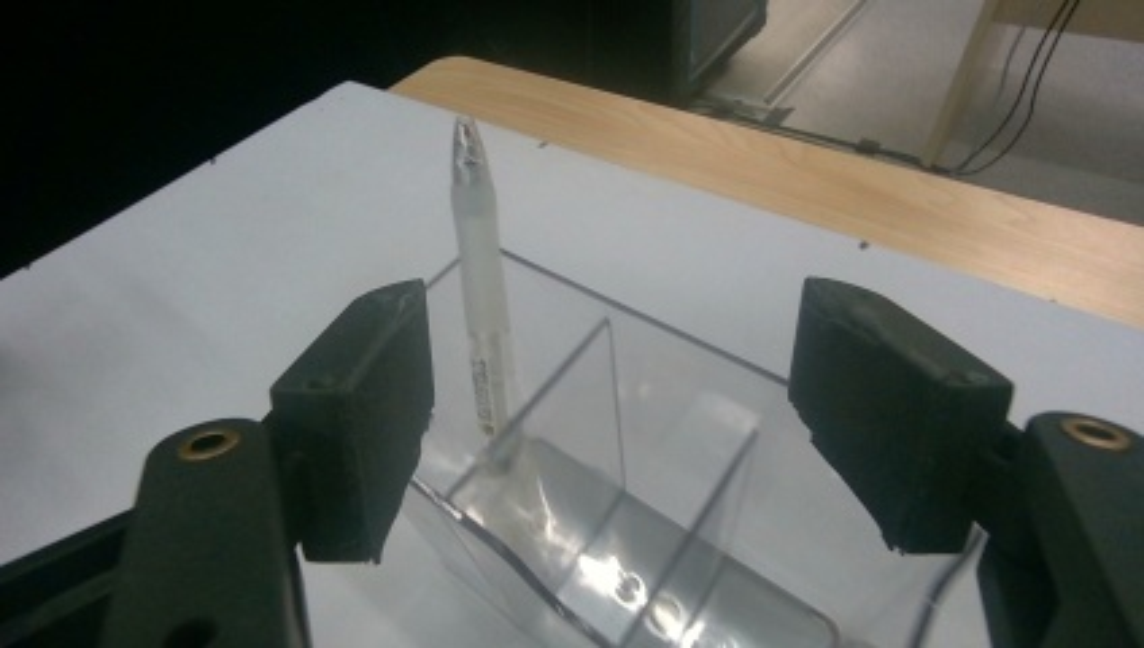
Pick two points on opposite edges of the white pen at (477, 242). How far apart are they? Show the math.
Real span ≈ 8.4 cm
Endpoints: (463, 116), (500, 430)
Span in pixels = sqrt((500 - 463)^2 + (430 - 116)^2) = 316 px
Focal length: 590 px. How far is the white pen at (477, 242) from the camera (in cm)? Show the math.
Depth = focal length * real span / span in pixels = 590 * 8.4 / 316 = 15.7 cm
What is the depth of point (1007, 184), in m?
1.34
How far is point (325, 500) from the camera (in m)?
0.07
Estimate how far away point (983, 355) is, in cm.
23.9
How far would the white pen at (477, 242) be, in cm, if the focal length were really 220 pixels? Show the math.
Depth = focal length * real span / span in pixels = 220 * 8.4 / 316 = 5.8 cm
